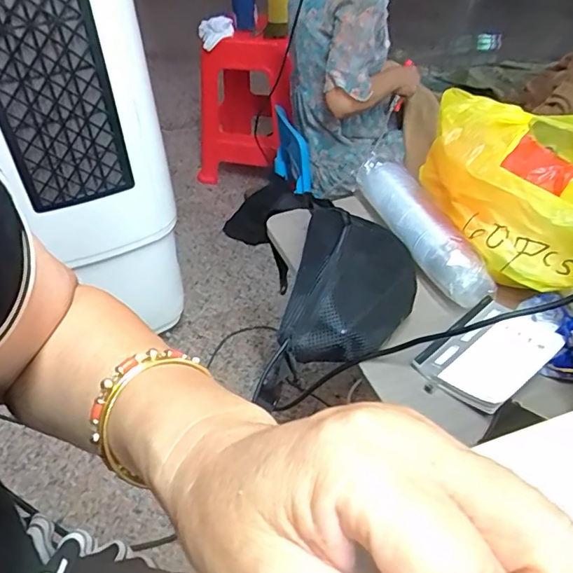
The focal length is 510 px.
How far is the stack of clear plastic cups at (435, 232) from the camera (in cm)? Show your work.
Opposite edges: (366, 162), (481, 300)
Actual span: about 24.5 cm
Span in pixels = sqrt((481 - 366)^2 + (300 - 162)^2) = 180 px
Depth = focal length * actual span / span in pixels = 510 * 24.5 / 180 = 69.4 cm
